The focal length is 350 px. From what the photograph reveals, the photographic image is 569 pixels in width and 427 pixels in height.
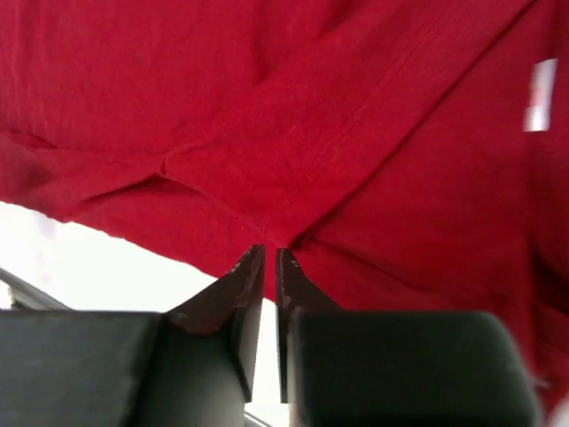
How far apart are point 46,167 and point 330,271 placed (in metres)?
0.321

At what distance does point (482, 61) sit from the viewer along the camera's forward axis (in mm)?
127

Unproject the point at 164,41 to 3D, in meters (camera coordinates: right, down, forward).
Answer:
(-0.078, -0.114, 0.222)

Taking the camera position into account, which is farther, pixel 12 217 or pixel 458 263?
pixel 12 217

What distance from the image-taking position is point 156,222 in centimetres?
26.6

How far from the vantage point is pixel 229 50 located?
195 mm

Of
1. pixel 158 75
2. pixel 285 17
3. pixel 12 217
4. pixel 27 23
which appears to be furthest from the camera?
pixel 12 217

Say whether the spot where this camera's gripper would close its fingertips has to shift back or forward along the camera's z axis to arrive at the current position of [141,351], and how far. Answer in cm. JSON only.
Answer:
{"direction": "back", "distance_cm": 10.7}

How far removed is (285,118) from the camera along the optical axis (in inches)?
6.93

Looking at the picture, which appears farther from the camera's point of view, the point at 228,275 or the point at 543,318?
the point at 543,318

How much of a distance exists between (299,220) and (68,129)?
10.33 inches

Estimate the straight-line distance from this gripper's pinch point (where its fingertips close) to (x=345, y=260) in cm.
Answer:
5.1

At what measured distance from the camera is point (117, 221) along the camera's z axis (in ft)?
0.958

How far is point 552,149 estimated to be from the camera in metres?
0.125

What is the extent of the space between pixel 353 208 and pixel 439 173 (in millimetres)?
45

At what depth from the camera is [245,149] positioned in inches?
7.62

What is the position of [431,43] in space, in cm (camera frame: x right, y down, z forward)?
(5.7, -6.8, 13.3)

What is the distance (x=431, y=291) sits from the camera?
0.159 metres

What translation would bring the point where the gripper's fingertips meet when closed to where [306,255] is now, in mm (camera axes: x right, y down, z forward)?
(18, 4, 45)

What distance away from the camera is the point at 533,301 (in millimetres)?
139

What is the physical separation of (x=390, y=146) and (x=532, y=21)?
63 millimetres

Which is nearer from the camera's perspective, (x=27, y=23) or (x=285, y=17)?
(x=285, y=17)

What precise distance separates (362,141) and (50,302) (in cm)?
51.5

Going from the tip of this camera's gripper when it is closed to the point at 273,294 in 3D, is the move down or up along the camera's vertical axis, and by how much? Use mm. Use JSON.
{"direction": "down", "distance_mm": 31}

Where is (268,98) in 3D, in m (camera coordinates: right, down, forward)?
(-0.009, -0.061, 0.177)

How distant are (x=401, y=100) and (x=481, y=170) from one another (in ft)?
0.141

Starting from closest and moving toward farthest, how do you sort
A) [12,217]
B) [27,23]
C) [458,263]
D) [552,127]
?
1. [552,127]
2. [458,263]
3. [27,23]
4. [12,217]
